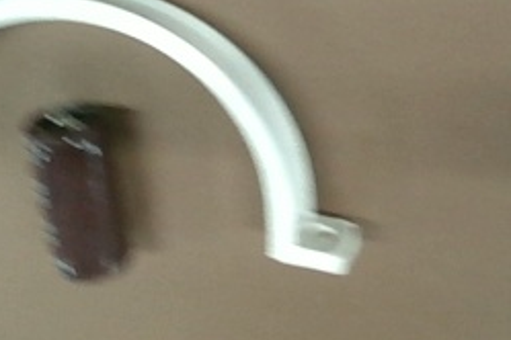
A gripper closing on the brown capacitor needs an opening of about 27 mm.
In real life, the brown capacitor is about 64 mm long.
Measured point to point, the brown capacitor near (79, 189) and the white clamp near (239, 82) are 72 mm apart.
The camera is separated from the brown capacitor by 283 mm.
